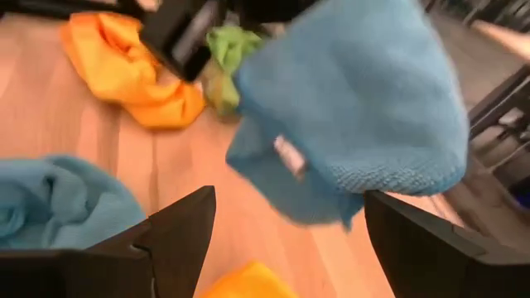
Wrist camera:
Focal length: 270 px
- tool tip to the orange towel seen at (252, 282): 19.6 centimetres
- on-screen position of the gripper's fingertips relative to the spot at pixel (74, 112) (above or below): below
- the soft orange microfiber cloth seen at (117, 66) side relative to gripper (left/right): left
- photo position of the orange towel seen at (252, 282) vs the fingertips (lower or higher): lower
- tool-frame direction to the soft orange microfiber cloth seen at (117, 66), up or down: up
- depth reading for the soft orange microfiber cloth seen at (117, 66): 39.4 centimetres
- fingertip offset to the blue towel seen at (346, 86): 2.5 centimetres to the right, 4.0 centimetres up, 2.8 centimetres forward
